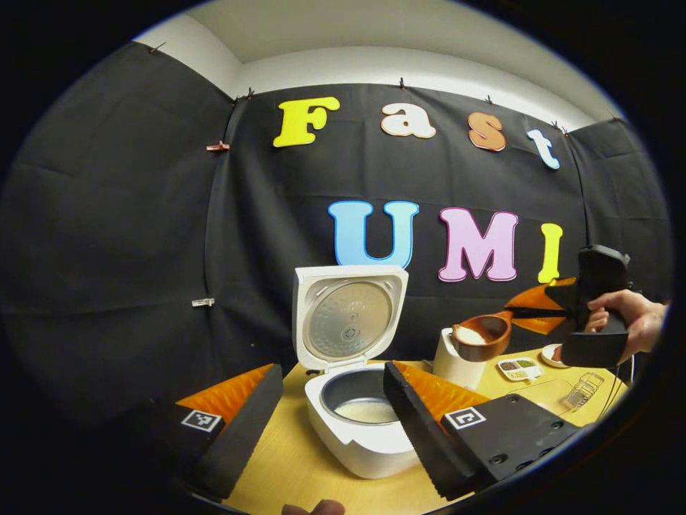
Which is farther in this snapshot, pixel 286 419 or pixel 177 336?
pixel 177 336

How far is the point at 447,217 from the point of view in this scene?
2.555 ft

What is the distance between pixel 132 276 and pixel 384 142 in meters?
1.06

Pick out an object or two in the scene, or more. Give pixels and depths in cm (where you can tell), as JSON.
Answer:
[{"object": "wire metal chopstick holder", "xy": [584, 390]}, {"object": "white rice cooker", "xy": [362, 400], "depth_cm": 42.5}]

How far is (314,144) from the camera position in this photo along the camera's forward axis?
0.82 m

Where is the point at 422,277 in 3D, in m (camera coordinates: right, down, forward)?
(0.292, 0.080, 0.797)

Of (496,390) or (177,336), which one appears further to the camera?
(177,336)

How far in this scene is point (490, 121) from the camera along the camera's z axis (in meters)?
0.73

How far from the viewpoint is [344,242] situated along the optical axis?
0.82 m

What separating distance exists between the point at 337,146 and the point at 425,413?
94.9 centimetres

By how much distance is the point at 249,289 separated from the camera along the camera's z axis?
844 millimetres

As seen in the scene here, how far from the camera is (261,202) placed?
83.2 centimetres

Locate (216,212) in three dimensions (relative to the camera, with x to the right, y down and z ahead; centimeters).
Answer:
(-51.7, -21.3, 82.4)

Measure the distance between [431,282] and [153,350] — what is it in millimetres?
1028

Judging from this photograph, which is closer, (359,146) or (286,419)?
(286,419)

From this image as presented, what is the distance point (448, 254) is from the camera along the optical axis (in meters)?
0.78

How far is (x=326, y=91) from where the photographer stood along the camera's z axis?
0.82 m

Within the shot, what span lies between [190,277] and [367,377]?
2.383 ft
